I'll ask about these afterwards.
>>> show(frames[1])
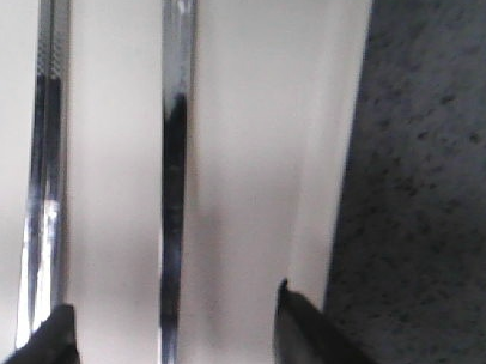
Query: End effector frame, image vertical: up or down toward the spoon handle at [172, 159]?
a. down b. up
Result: b. up
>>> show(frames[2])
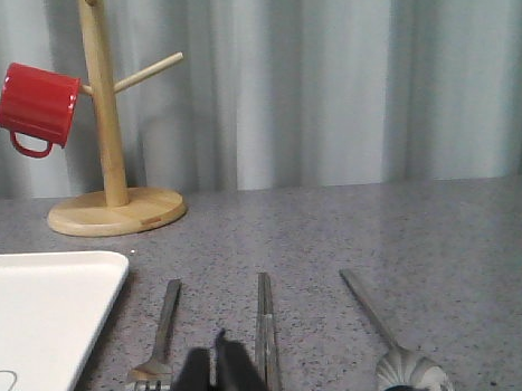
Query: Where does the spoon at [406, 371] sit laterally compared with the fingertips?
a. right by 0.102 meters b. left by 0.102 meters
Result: a. right by 0.102 meters
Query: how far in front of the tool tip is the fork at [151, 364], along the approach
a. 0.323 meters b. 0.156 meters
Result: b. 0.156 meters
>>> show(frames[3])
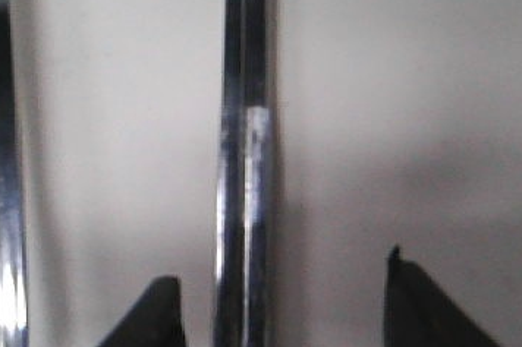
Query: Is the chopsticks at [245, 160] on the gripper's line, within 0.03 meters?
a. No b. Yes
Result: b. Yes
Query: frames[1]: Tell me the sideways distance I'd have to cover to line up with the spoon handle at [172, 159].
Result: left by 0.002 meters
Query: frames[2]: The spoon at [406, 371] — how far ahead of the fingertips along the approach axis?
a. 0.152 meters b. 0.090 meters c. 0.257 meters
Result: a. 0.152 meters
